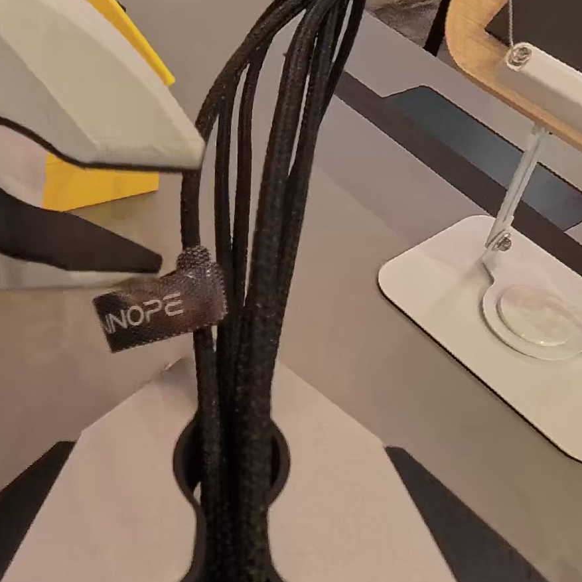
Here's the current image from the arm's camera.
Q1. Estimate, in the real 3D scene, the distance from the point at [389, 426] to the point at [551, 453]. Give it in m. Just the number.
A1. 0.117

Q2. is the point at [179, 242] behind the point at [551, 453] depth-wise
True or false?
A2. true

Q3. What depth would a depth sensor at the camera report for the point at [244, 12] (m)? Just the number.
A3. 0.788

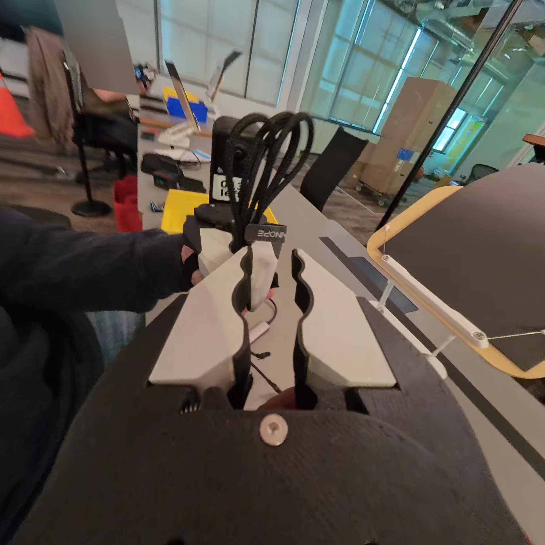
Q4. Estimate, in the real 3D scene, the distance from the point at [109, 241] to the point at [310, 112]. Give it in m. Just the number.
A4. 5.783

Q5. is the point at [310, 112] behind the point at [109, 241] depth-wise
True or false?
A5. true

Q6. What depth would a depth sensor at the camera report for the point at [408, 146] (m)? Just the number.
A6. 3.312

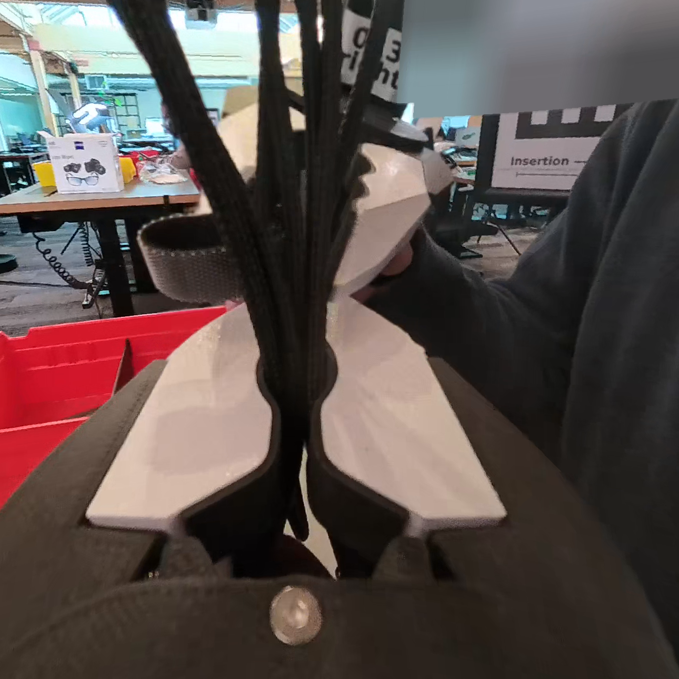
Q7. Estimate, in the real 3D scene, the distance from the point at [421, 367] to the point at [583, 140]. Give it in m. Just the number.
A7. 0.650

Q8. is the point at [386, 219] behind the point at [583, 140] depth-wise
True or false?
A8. false

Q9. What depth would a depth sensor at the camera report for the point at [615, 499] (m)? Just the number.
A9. 0.278

